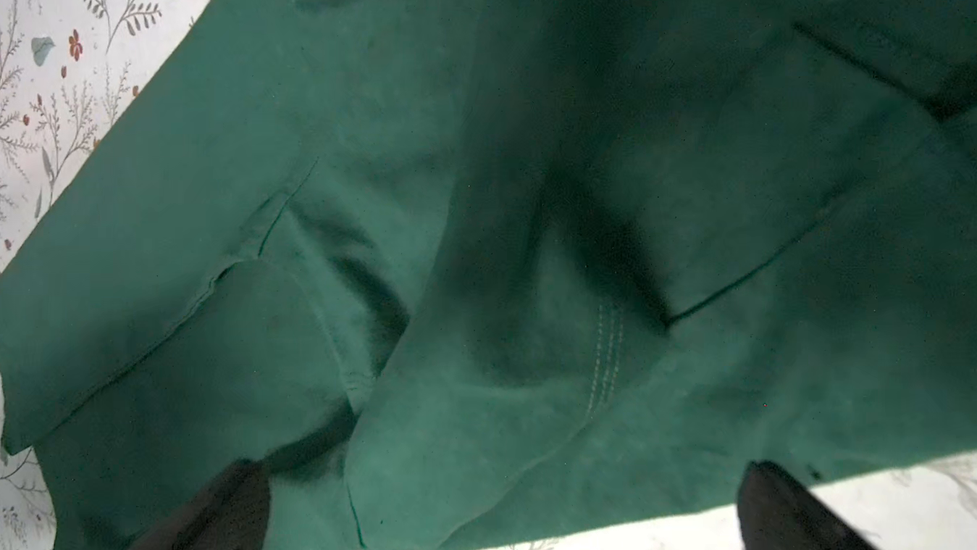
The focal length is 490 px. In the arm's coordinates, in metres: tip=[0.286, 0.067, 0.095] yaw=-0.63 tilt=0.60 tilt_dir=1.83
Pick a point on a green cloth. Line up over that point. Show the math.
Green cloth: pixel (590, 186)
Where the gripper would land: (573, 395)
Offset right in the image ≈ -0.003 m
Offset up in the image ≈ 0.051 m
Image right, in the arm's axes = (cos(yaw), sin(yaw)) = (cos(-0.63), sin(-0.63)) = (0.808, -0.589)
Image up, in the arm's axes = (-sin(yaw), cos(yaw)) = (0.589, 0.808)
Move = offset right · image right + offset up · image up = -0.003 · (0.808, -0.589) + 0.051 · (0.589, 0.808) = (0.028, 0.043) m
Goal = tip + move = (0.286, 0.067) + (0.028, 0.043) = (0.314, 0.110) m
Distance to move = √(0.028² + 0.043²) = 0.051 m
Lined up before moving (within 0.02 m)? 0.051 ≥ 0.02, so no
